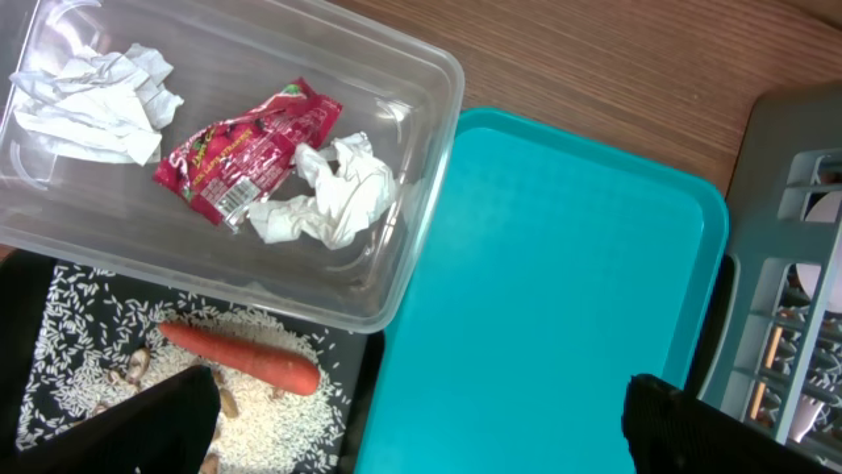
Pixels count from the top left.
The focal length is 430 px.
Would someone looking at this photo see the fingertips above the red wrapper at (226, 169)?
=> No
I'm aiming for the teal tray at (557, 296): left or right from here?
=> Right
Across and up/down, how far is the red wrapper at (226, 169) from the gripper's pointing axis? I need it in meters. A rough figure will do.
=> 0.15 m to the left; 0.02 m down
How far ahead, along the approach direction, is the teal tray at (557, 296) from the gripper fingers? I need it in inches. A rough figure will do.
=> 10 in
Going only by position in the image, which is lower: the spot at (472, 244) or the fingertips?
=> The fingertips
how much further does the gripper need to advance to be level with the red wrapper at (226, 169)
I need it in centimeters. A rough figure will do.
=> 24 cm
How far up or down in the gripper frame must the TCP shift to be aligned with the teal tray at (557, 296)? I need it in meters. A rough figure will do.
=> 0.15 m down
